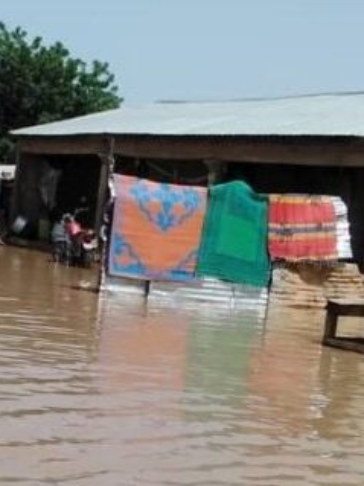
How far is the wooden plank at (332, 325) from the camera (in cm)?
1310.2
